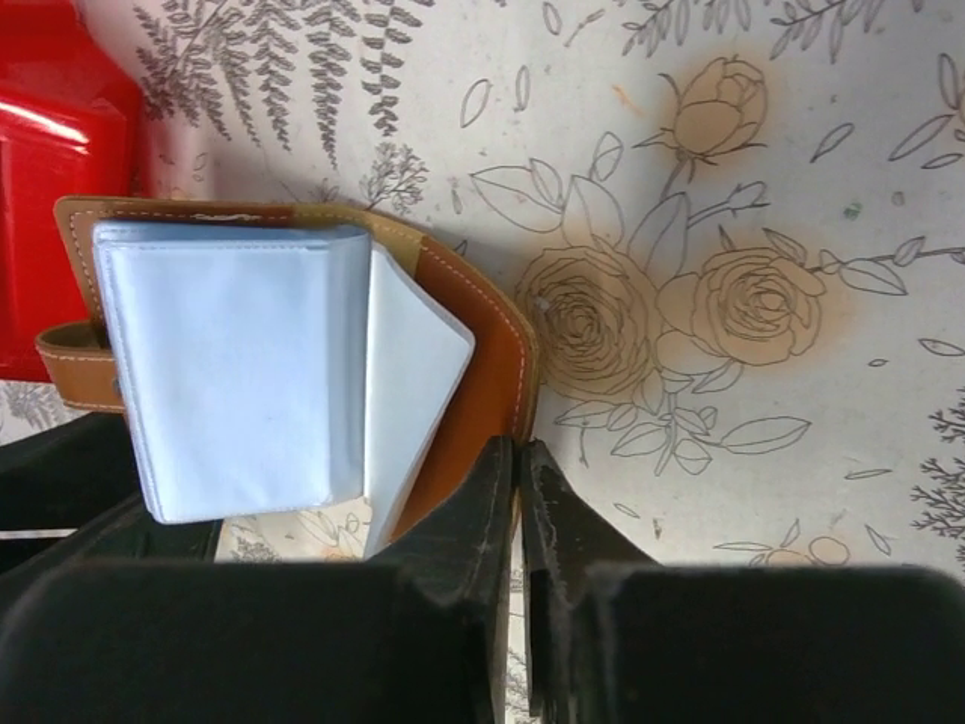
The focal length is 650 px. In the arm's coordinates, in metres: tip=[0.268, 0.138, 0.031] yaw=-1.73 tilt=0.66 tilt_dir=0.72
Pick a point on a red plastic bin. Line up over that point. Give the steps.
Red plastic bin: pixel (11, 134)
Going straight down, the gripper lands at: (572, 399)
Error right in the picture: about -0.145 m
Error up in the picture: about 0.063 m
Picture right, in the arm's axes = (cos(yaw), sin(yaw)) = (cos(-1.73), sin(-1.73)) = (-0.159, -0.987)
Picture up, in the arm's axes = (-sin(yaw), cos(yaw)) = (0.987, -0.159)
Move = error right * picture right + error up * picture up = -0.145 * (-0.159, -0.987) + 0.063 * (0.987, -0.159) = (0.085, 0.133) m
New position = tip + move = (0.268, 0.138) + (0.085, 0.133) = (0.353, 0.271) m
Length of the move = sqrt(0.085^2 + 0.133^2) = 0.158 m
Already lined up (within 0.02 m)? 0.158 >= 0.02, so no
